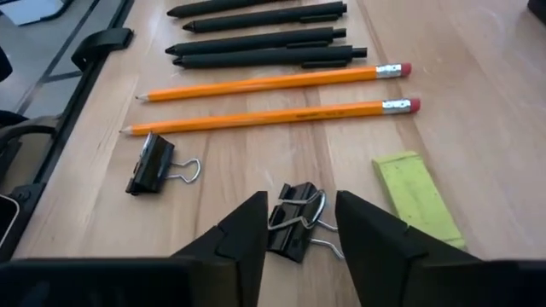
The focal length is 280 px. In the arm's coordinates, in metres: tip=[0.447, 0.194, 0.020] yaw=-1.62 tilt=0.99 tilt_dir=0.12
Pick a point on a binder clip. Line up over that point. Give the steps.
Binder clip: at (293, 223)
Where the gripper would land: (307, 217)
Offset right in the image: about -0.006 m
Offset up in the image: about -0.002 m
Image right, in the arm's axes = (cos(yaw), sin(yaw)) = (cos(-1.62), sin(-1.62)) = (-0.049, -0.999)
Image up, in the arm's axes = (-sin(yaw), cos(yaw)) = (0.999, -0.049)
Move = offset right * image right + offset up * image up = -0.006 * (-0.049, -0.999) + (-0.002) * (0.999, -0.049) = (-0.002, 0.006) m
New position = tip + move = (0.447, 0.194) + (-0.002, 0.006) = (0.445, 0.200) m
Distance to move = sqrt((-0.002)^2 + 0.006^2) = 0.006 m
Already lined up (within 0.02 m)? 0.006 < 0.02, so yes
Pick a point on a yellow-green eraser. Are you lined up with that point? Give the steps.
Yellow-green eraser: at (416, 195)
Where the gripper would land: (307, 217)
Offset right in the image: about 0.049 m
Offset up in the image: about 0.007 m
Image right, in the arm's axes = (cos(yaw), sin(yaw)) = (cos(-1.62), sin(-1.62)) = (-0.049, -0.999)
Image up, in the arm's axes = (-sin(yaw), cos(yaw)) = (0.999, -0.049)
Move = offset right * image right + offset up * image up = 0.049 * (-0.049, -0.999) + 0.007 * (0.999, -0.049) = (0.005, -0.049) m
New position = tip + move = (0.447, 0.194) + (0.005, -0.049) = (0.452, 0.145) m
Distance to move = sqrt(0.005^2 + (-0.049)^2) = 0.049 m
Lined up (within 0.02 m)? 0.049 >= 0.02, so no
